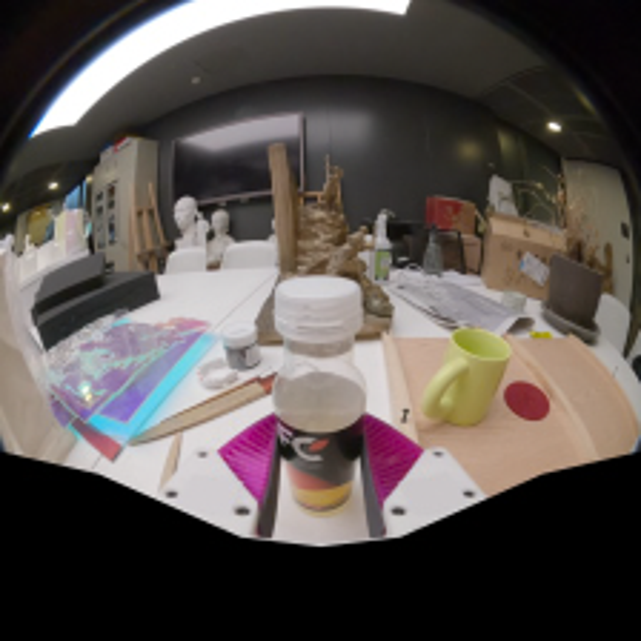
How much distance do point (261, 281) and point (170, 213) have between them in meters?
2.353

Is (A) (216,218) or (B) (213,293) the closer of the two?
(B) (213,293)

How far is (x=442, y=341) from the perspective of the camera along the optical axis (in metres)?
0.435

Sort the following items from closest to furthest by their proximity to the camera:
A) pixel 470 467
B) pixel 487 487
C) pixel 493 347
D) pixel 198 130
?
pixel 487 487
pixel 470 467
pixel 493 347
pixel 198 130

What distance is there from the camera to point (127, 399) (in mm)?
230

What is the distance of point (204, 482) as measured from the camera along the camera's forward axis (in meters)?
0.070

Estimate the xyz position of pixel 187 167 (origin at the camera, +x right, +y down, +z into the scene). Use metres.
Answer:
(-1.440, -1.622, 2.003)

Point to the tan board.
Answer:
[573, 387]

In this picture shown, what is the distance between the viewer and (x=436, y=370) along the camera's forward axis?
355 millimetres

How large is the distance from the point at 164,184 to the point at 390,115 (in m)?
2.622

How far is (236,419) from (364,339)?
27.4cm

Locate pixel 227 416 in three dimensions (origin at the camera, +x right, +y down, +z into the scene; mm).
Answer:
(-117, 121, 278)

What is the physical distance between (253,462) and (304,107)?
284.0 cm

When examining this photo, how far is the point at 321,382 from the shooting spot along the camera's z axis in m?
0.097

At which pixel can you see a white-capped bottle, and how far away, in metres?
(319, 396), 0.097 metres

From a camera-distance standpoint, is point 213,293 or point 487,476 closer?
point 487,476

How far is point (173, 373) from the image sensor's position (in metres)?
0.310

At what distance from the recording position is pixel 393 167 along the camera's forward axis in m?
2.057

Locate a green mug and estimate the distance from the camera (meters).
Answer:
(470, 373), 0.218 meters

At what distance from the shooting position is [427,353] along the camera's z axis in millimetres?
402

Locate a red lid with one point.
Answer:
(527,402)
